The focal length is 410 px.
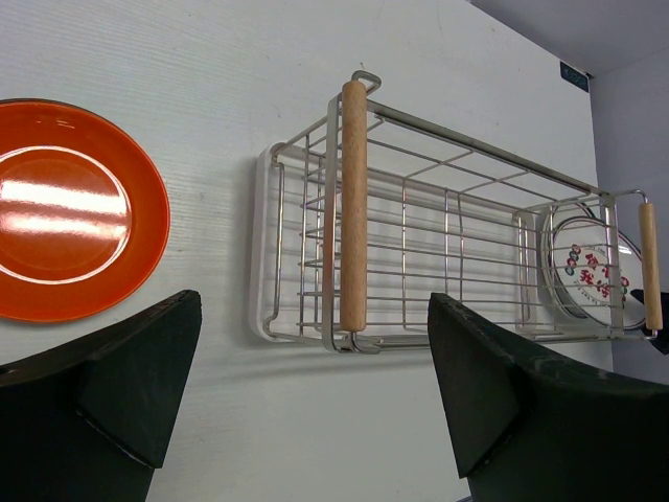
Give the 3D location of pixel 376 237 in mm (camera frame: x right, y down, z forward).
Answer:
(56, -19, 460)

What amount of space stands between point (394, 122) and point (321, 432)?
0.979ft

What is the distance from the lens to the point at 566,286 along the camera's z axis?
648 mm

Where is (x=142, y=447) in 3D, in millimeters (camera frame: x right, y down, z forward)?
(-47, 49, 105)

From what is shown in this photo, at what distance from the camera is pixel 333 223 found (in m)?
0.262

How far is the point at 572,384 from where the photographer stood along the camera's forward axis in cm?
6.6

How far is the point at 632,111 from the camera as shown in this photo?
798mm

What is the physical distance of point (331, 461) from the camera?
1.348 ft

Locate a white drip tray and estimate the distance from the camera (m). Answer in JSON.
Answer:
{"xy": [259, 263], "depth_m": 0.366}

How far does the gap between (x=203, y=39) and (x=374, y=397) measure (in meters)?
0.400

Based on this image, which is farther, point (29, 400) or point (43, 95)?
point (43, 95)

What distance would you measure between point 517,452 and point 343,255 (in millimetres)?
160

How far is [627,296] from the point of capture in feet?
2.106

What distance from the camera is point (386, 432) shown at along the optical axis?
0.452m

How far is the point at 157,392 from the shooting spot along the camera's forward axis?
11.4cm

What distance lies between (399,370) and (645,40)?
0.770 m

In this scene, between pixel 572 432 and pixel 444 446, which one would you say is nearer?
pixel 572 432

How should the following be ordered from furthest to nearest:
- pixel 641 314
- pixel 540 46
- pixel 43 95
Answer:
pixel 540 46
pixel 641 314
pixel 43 95
